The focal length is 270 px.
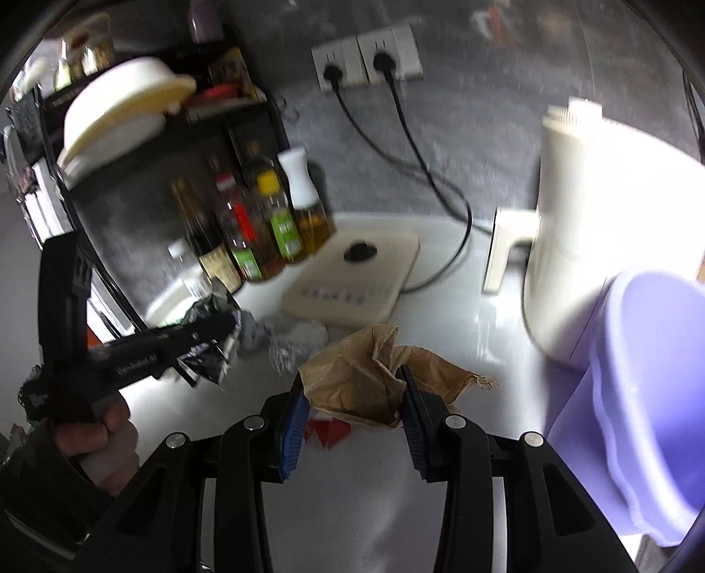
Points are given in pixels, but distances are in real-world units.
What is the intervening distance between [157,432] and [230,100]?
1.739 feet

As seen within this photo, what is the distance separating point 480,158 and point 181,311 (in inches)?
23.43

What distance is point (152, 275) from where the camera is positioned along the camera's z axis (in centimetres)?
43.5

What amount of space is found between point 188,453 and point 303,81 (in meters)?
0.528

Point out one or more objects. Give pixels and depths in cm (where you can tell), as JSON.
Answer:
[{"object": "foil ball", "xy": [286, 352], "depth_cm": 29.9}, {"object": "purple bin", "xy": [647, 396]}, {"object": "crumpled brown paper bag", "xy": [374, 374], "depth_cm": 11.7}]

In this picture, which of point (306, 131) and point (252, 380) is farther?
point (306, 131)

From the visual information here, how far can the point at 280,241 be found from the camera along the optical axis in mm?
491

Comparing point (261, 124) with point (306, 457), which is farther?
point (261, 124)

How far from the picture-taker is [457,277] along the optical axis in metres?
0.393

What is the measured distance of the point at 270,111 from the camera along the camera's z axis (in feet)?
1.340

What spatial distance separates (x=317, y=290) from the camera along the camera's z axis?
0.399m

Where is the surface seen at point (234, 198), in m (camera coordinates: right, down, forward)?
(-0.201, -0.176, 0.409)

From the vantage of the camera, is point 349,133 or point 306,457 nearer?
point 306,457

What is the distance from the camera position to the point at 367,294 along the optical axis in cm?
36.6

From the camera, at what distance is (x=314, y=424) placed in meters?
0.243

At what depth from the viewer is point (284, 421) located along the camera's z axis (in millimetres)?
77

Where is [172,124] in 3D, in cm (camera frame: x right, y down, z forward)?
(-26.1, -25.7, 26.5)

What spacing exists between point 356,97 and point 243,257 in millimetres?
343
